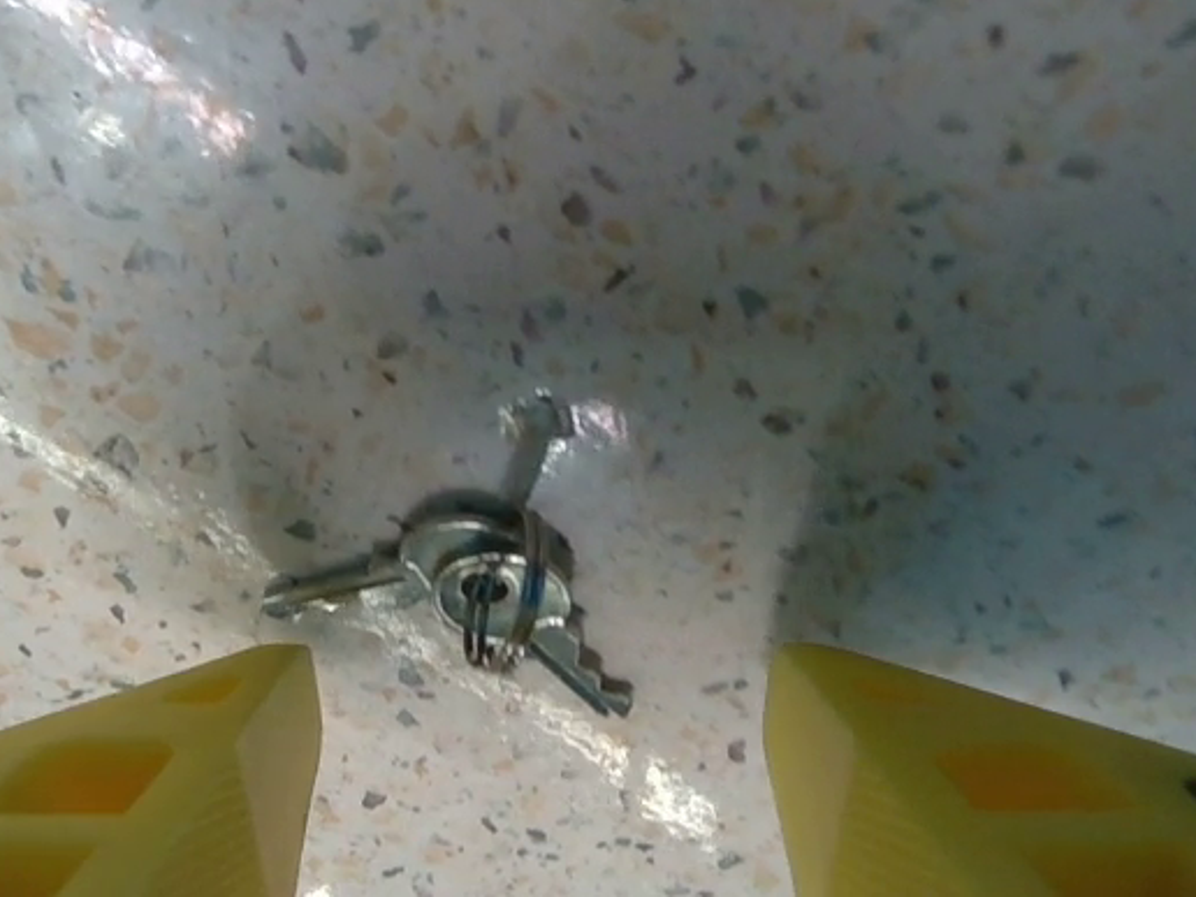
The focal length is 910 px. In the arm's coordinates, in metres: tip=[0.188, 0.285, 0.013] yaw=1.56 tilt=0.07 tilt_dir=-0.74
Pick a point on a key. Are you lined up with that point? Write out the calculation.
Key: pixel (504, 585)
Spot straight below the gripper: (542, 661)
Error right in the image ≈ -0.003 m
Error up in the image ≈ 0.011 m
Image right, in the arm's axes = (cos(yaw), sin(yaw)) = (cos(1.56), sin(1.56)) = (0.011, 1.000)
Image up, in the arm's axes = (-sin(yaw), cos(yaw)) = (-1.000, 0.011)
Move = error right * image right + error up * image up = -0.003 * (0.011, 1.000) + 0.011 * (-1.000, 0.011) = (-0.011, -0.003) m
Goal = tip + move = (0.188, 0.285) + (-0.011, -0.003) = (0.177, 0.282) m
Distance to move = sqrt((-0.011)^2 + (-0.003)^2) = 0.011 m
Lined up (within 0.02 m)? 0.011 < 0.02, so yes
